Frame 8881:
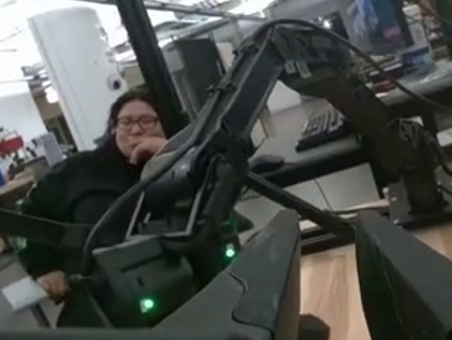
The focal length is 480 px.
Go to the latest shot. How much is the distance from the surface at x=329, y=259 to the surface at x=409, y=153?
around 20.9 centimetres

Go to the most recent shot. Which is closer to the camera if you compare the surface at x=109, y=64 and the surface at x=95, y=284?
the surface at x=95, y=284

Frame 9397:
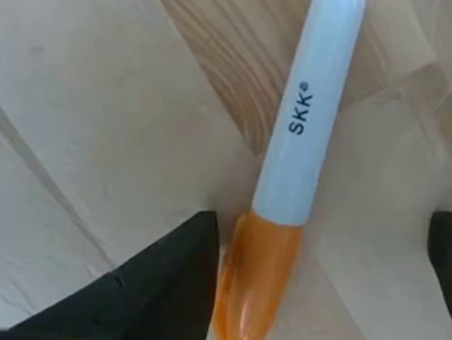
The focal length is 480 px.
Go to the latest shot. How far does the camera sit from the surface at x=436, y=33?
around 8.5 centimetres

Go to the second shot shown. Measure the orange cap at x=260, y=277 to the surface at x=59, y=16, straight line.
around 6.4 centimetres

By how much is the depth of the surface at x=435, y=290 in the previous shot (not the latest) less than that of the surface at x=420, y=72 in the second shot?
2.1 centimetres

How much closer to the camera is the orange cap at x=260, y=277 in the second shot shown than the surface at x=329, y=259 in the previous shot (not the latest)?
65.4 centimetres

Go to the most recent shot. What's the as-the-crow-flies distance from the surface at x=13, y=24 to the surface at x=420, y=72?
around 8.0 centimetres

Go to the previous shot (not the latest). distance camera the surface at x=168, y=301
around 36.1 centimetres

